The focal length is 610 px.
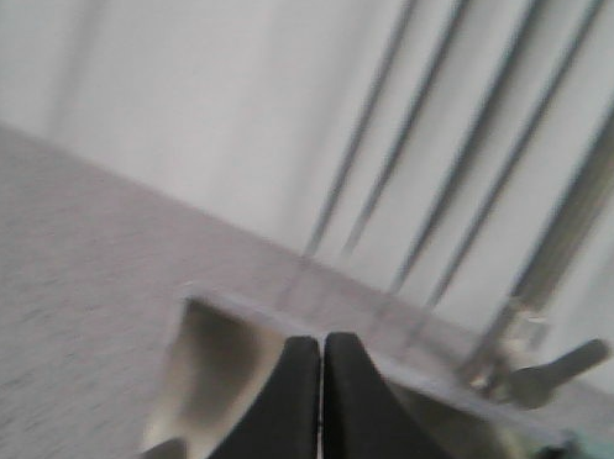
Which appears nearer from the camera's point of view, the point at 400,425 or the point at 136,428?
the point at 400,425

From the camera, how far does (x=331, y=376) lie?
0.097 m

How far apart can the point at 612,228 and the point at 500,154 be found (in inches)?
5.62

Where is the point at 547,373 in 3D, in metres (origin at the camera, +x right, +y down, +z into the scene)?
(0.182, 0.109, 0.462)

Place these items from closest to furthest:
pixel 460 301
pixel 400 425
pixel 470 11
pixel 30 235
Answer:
pixel 400 425 < pixel 30 235 < pixel 470 11 < pixel 460 301

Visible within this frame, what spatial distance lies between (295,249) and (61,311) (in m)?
0.290

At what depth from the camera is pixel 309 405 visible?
3.45 inches

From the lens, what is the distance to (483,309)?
61.5 centimetres

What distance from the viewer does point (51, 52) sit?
22.43 inches

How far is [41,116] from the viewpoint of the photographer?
1.921 ft

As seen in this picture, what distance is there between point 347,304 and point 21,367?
0.302m

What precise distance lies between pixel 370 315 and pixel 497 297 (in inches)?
5.53

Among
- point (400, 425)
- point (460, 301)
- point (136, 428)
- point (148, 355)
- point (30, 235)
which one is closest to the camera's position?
point (400, 425)

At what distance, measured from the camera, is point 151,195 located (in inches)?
25.59

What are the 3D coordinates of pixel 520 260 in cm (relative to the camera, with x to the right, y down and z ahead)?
(20.9, 3.1, 59.4)

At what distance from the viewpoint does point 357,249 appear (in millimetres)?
615

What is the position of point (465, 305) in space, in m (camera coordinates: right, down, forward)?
(0.160, 0.077, 0.614)

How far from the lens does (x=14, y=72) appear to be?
22.31 inches

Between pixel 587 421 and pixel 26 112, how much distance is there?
1.946ft

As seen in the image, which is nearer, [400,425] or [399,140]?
[400,425]

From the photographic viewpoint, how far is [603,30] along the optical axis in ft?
1.771

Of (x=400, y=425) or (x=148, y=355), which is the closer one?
(x=400, y=425)
